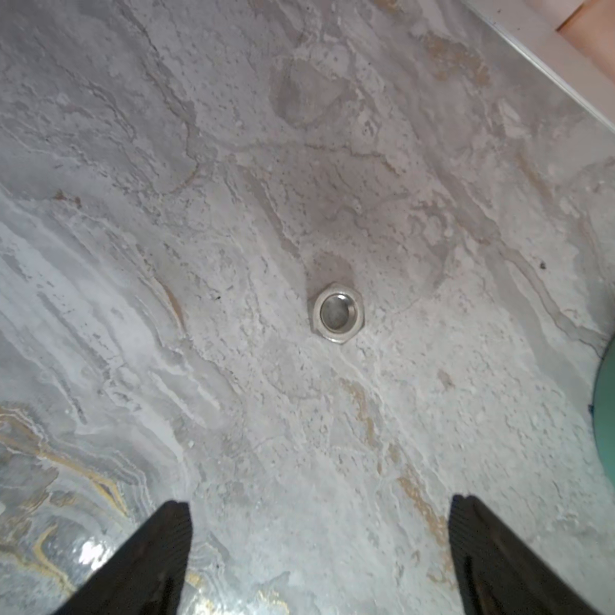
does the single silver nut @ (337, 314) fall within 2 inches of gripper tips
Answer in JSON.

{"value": false}

